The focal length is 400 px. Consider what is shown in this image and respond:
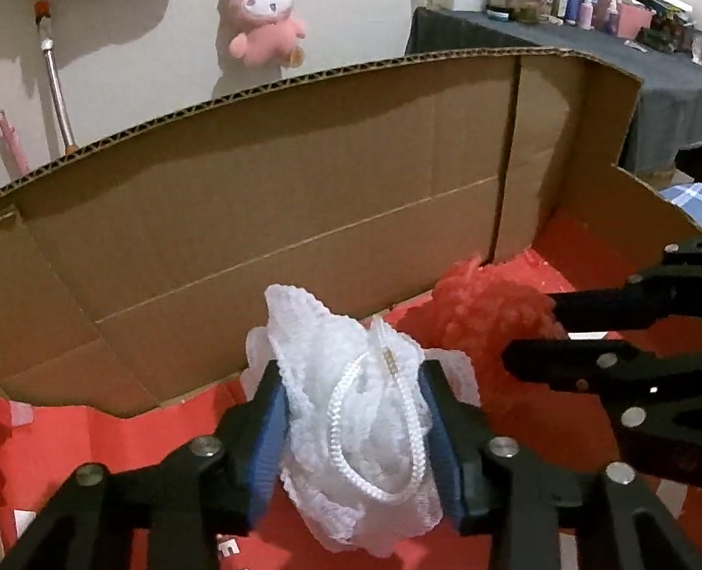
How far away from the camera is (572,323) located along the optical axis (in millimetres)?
150

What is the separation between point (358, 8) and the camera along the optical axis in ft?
2.776

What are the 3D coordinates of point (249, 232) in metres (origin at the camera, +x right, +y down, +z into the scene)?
(-0.039, -0.020, 0.152)

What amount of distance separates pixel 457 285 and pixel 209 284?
10.9 centimetres

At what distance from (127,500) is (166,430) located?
128 mm

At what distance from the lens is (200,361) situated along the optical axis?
0.184 metres

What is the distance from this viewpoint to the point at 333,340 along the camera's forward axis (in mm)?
115

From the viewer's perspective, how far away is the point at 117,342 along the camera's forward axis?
0.152m

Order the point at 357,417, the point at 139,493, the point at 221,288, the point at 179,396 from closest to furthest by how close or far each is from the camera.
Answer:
the point at 139,493 < the point at 357,417 < the point at 221,288 < the point at 179,396

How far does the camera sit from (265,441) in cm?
8.6

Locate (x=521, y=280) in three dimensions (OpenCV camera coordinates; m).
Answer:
(0.108, -0.002, 0.239)

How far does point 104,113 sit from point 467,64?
92.3cm

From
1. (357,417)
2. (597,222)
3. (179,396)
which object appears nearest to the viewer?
(357,417)

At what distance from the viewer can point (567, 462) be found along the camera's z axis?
158 millimetres

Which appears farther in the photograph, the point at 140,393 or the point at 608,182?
the point at 608,182

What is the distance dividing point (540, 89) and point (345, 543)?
21.4cm

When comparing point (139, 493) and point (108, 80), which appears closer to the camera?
point (139, 493)

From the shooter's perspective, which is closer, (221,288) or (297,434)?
(297,434)

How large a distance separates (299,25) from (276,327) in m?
0.897

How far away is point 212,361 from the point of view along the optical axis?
0.617 feet

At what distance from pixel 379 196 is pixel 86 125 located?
91.8 centimetres

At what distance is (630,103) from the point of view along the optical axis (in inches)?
6.59

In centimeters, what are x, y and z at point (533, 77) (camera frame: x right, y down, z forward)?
(9.0, -10.1, 16.3)
